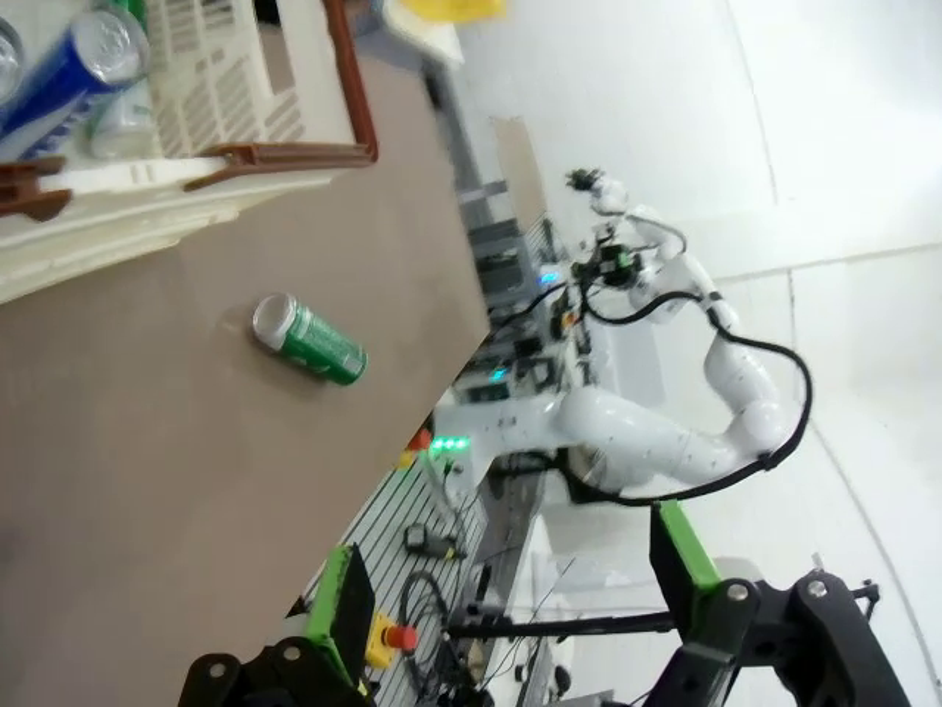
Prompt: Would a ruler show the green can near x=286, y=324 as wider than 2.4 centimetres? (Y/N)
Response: Y

